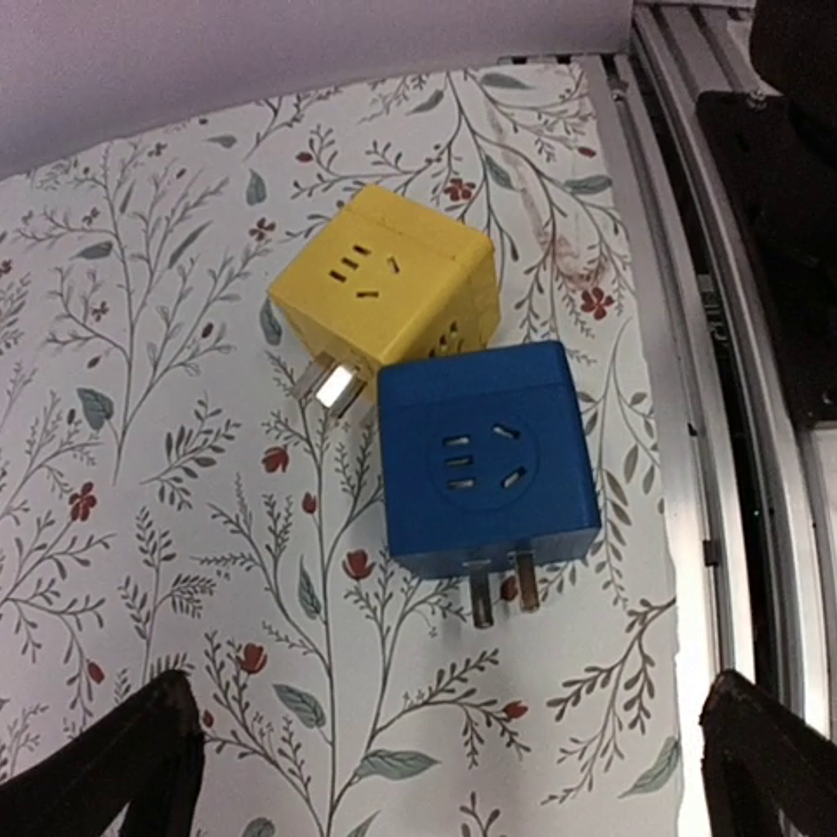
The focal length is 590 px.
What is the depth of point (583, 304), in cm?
24.7
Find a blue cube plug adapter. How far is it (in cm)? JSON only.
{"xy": [485, 459], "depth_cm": 16.3}
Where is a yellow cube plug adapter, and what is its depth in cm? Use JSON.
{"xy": [389, 300], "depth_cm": 18.9}
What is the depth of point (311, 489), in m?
0.231
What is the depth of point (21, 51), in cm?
32.9
